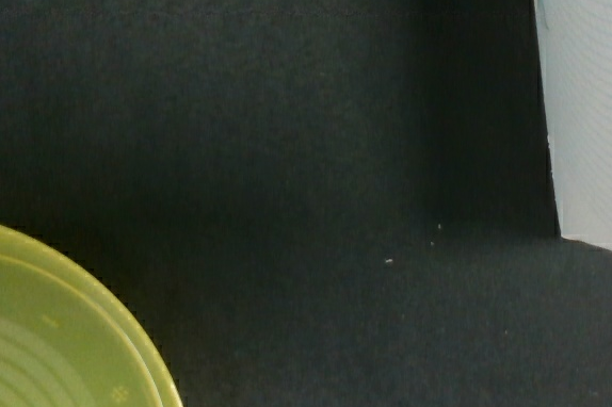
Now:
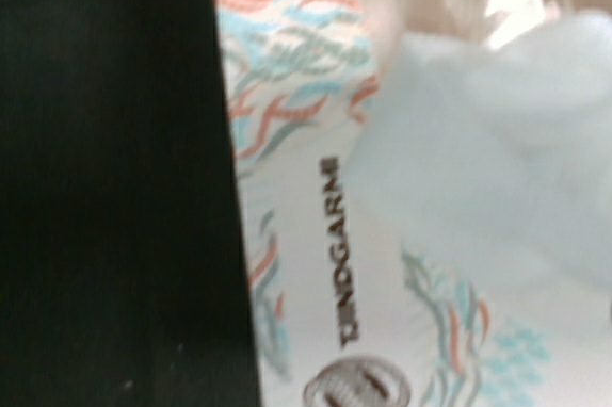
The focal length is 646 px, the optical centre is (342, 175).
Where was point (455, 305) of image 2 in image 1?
out of view
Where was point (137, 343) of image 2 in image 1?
[395, 224]
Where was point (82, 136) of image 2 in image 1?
[347, 25]
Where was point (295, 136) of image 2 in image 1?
out of view
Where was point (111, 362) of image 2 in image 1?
[371, 242]
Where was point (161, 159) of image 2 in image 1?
[422, 47]
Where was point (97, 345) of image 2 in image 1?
[358, 225]
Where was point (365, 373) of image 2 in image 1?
out of view
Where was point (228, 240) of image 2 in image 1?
[486, 126]
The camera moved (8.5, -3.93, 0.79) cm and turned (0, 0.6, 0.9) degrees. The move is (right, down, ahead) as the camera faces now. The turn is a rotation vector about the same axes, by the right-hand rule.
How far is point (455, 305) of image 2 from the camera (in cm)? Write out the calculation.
Same point in image 1: out of view, so can't triangulate
Depth ≈ 12.0 cm
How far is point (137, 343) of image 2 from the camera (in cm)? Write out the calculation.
Same point in image 1: (395, 224)
Lens distortion: small
Corrected for the turn = (395, 224) rotated by (0, -0.6, -0.9) degrees = (389, 223)
Disparity in x = 389 - 137 = 252 px
Pixels from centre = 389 - 342 = 47 px
Depth = (focal length · move right - pixels from centre · move ahead) / disparity = (646 · 8.5 - 47 · 0.79) / 252 = (5491 - 37.13) / 252 = 5453.87 / 252 = 21.6 cm
